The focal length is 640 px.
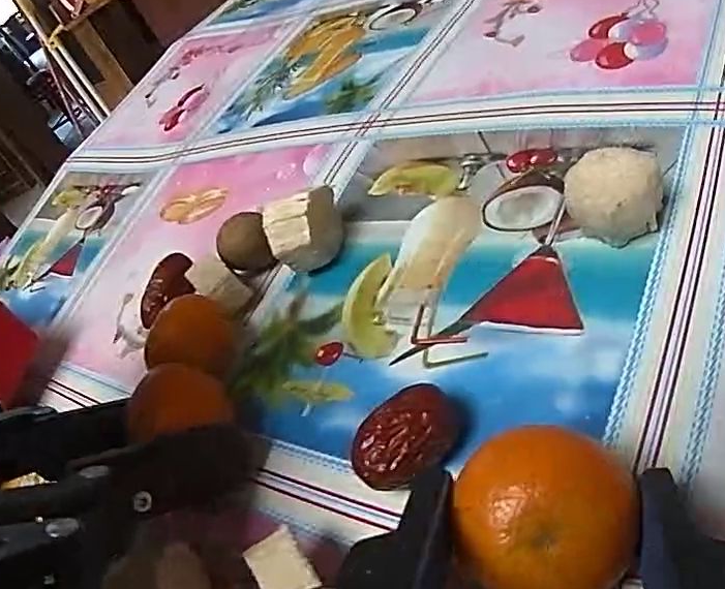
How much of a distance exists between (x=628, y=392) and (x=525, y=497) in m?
0.049

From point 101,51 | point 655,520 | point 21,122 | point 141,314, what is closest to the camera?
point 655,520

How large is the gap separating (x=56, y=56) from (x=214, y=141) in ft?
6.592

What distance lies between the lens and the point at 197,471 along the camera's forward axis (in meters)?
0.160

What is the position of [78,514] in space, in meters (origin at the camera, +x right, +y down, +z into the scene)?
(-0.063, 0.044, 0.121)

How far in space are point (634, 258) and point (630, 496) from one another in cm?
7.7

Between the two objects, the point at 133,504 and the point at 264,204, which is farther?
the point at 264,204

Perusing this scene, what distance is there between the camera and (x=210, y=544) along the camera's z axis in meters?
0.169

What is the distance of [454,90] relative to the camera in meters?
0.255

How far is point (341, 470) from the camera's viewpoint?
0.532ft

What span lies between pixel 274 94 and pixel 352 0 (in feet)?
0.350

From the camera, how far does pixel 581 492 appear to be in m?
0.098

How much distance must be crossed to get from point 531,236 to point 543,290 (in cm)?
2.2

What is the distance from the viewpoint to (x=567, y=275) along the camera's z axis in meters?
0.164

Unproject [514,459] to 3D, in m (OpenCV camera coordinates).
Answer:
(0.025, 0.028, 0.105)

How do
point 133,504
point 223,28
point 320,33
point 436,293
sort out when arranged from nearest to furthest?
point 133,504 < point 436,293 < point 320,33 < point 223,28

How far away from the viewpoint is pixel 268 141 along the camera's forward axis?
306 millimetres

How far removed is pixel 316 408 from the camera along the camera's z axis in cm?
18.0

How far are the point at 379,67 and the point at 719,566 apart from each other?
0.918 feet

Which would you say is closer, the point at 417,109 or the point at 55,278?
the point at 417,109

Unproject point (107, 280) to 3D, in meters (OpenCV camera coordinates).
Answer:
(-0.132, -0.008, 0.307)

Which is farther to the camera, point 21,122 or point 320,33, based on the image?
point 21,122

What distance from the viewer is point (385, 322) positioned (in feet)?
0.616
